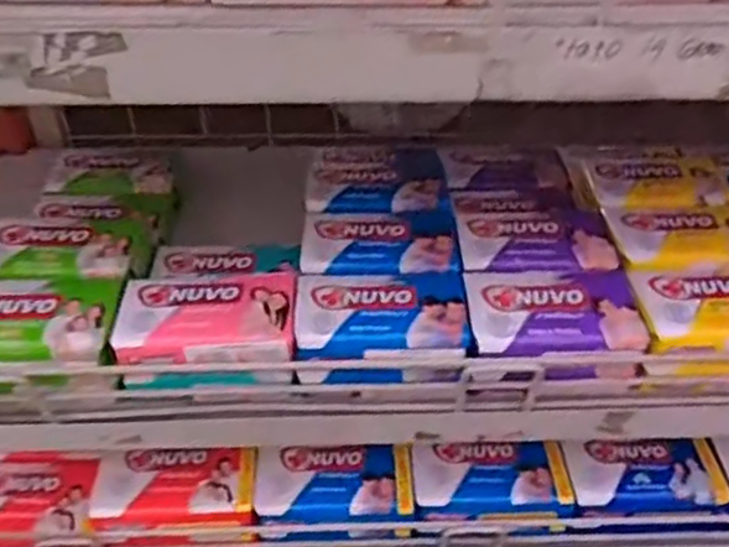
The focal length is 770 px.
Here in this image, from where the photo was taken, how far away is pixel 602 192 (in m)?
0.441

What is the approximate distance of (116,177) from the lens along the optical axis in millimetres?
495

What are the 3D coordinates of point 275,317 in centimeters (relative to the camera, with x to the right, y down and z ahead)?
(-4.2, 2.1, 36.3)

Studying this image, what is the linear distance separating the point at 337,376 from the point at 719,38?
0.219m

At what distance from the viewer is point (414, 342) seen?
357mm

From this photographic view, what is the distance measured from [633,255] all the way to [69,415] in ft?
0.973

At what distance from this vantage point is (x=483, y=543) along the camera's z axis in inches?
18.54

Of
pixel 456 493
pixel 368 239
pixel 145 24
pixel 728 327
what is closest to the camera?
pixel 145 24

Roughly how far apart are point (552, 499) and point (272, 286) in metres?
0.216

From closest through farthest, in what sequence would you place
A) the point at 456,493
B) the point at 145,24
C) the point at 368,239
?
the point at 145,24, the point at 368,239, the point at 456,493

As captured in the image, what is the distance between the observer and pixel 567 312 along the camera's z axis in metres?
0.367

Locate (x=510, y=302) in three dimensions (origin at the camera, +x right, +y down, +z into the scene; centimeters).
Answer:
(7.1, 1.4, 37.3)

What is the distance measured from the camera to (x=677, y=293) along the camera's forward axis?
377mm

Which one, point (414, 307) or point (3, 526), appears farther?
point (3, 526)

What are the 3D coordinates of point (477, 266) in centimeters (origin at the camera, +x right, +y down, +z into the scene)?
(5.8, -0.4, 39.9)

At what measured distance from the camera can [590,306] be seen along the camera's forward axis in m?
0.369

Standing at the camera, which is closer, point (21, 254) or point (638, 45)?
point (638, 45)

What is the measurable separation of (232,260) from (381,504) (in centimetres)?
16.7

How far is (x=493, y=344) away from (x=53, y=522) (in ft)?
0.952

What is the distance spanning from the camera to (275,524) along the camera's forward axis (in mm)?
456

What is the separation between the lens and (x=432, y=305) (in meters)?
0.370

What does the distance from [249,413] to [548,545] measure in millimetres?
217

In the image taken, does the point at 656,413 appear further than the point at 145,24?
Yes
